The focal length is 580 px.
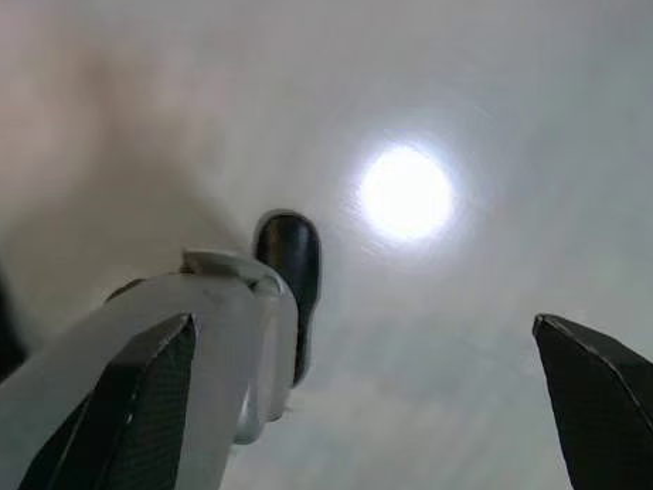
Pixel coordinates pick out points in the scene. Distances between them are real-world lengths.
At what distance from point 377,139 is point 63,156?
1.082ft

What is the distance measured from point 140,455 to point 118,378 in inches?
0.68

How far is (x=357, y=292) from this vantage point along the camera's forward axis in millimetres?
611

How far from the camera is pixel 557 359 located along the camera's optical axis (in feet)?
0.344

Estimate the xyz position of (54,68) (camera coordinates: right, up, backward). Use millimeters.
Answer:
(-275, 179, -580)

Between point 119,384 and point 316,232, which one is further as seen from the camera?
point 316,232

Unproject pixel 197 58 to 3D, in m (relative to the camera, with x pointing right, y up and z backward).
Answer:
(-0.126, 0.183, -0.565)

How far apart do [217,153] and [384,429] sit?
1.151 ft

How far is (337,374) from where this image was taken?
0.625m

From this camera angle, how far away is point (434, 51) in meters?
0.575

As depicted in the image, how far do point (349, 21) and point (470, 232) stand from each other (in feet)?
0.805

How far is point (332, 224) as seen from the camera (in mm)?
601

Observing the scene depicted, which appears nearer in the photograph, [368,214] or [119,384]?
[119,384]

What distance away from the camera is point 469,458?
2.133 ft

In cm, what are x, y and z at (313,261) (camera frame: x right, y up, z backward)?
(-1.3, -1.7, -61.0)

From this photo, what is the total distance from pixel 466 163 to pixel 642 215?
202mm

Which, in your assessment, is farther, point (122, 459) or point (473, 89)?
point (473, 89)

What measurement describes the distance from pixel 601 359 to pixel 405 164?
20.60 inches

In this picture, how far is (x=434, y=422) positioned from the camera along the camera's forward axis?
0.637 meters

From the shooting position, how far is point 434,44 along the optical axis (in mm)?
574

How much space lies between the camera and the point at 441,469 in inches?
25.57
